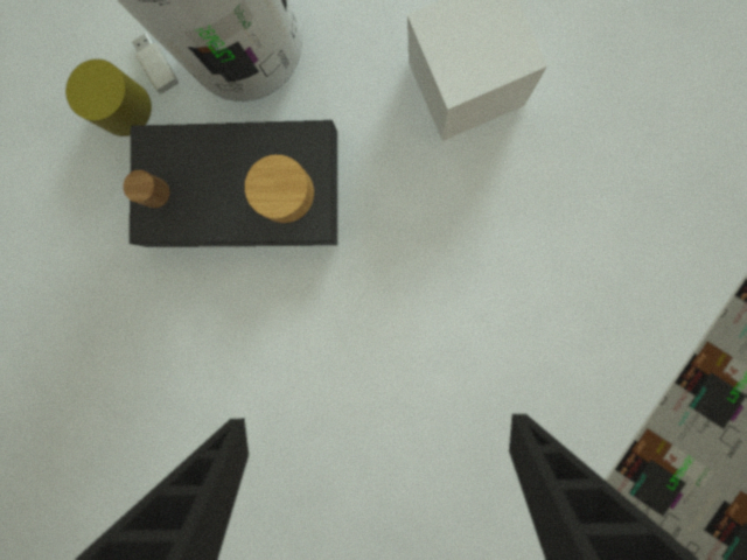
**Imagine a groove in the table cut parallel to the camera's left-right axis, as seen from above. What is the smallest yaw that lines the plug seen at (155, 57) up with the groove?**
Roughly 59°.

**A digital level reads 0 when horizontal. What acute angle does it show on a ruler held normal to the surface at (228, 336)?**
Roughly 90°.

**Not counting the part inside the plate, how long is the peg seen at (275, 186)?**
Roughly 1.3 centimeters.

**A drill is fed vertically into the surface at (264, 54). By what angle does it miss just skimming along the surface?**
Roughly 0°.

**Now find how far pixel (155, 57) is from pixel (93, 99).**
Roughly 3.5 centimeters.

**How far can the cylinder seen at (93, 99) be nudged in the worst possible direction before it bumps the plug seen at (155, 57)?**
Roughly 0.5 centimeters.

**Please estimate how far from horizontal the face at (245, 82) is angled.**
Roughly 90°.

